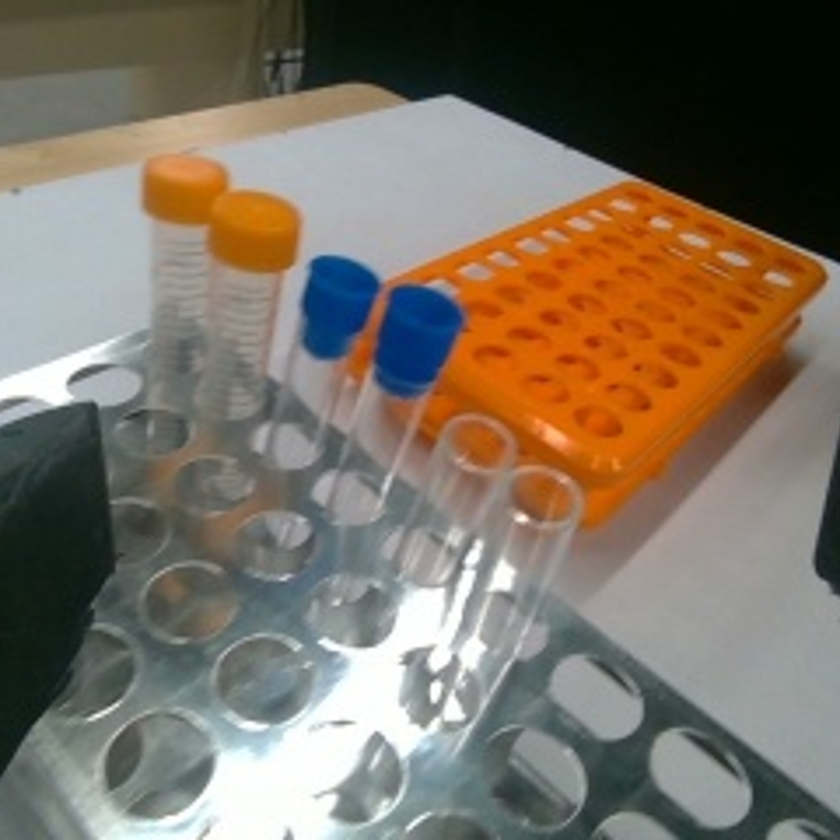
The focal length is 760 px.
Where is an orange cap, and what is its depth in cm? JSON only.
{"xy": [253, 218], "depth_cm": 16.9}
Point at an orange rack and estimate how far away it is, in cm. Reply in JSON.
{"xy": [635, 299], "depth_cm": 33.5}
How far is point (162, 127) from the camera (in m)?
0.57
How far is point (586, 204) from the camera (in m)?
0.41
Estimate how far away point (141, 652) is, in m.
0.14
